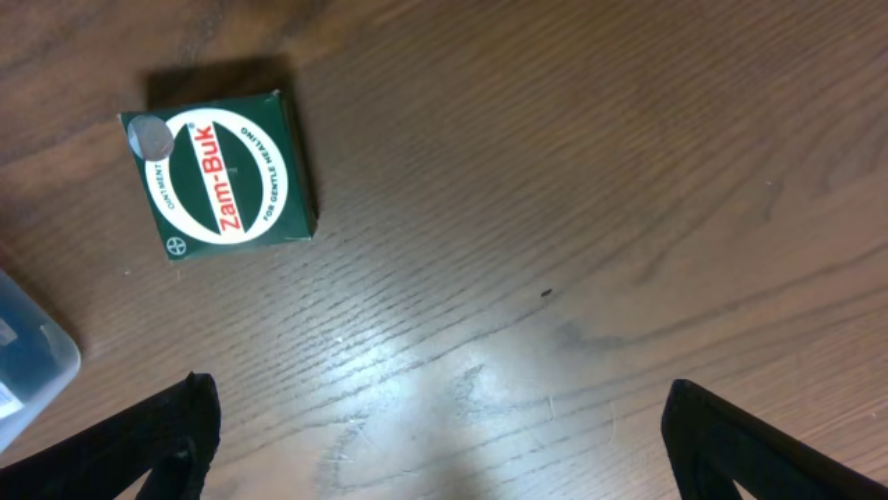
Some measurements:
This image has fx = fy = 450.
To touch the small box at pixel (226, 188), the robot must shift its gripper 0.09 m to the left, 0.02 m up and 0.10 m forward.
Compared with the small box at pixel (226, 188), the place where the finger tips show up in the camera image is lower.
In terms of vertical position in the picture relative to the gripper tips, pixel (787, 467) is further down.
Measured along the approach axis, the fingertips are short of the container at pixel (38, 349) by 0.09 m.
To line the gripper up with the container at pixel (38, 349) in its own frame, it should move 0.19 m to the left and 0.06 m down.
